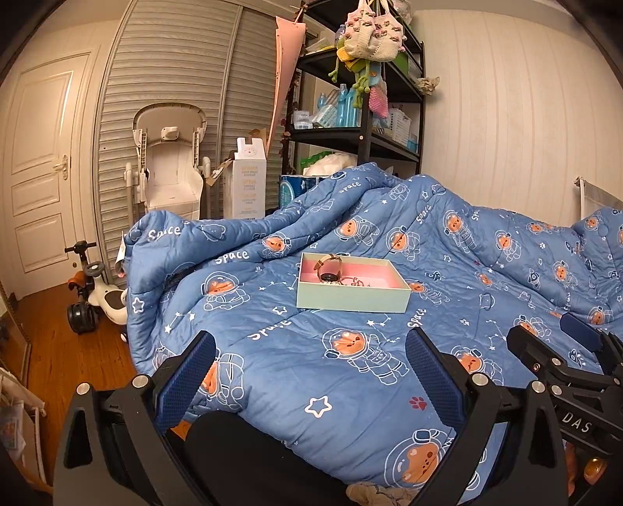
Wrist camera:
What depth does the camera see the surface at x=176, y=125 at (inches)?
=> Depth: 42.3 inches.
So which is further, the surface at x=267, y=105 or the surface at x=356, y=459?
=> I think the surface at x=267, y=105.
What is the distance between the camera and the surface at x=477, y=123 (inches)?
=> Estimated at 41.2 inches.
